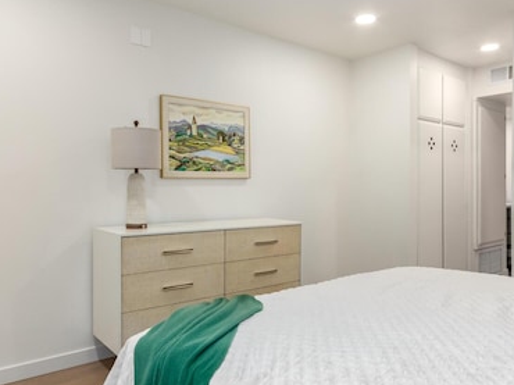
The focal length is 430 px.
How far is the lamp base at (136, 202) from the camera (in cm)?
260.2
